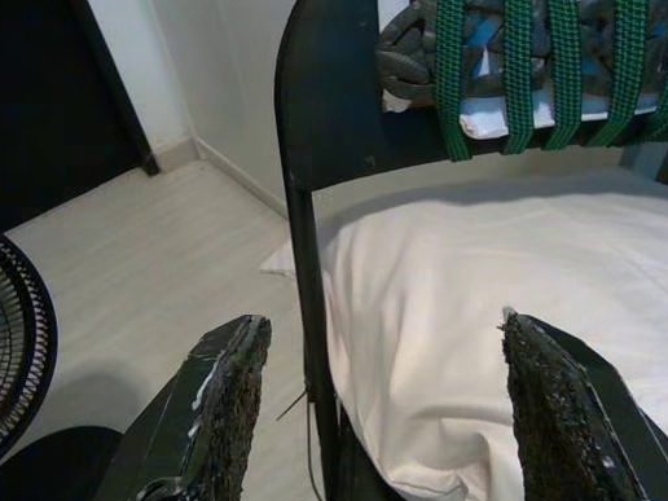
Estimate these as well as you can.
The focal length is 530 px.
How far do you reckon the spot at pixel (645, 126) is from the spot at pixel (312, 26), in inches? Approximately 9.2 inches.
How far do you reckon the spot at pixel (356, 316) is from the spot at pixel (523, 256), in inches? Approximately 4.9 inches.
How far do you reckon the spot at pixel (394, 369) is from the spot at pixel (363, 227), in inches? Approximately 5.8 inches.
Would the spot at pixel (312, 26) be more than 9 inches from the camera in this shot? yes
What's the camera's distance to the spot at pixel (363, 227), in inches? Its depth is about 17.2 inches.
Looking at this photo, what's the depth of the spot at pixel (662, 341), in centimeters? 27.5 centimeters, roughly.
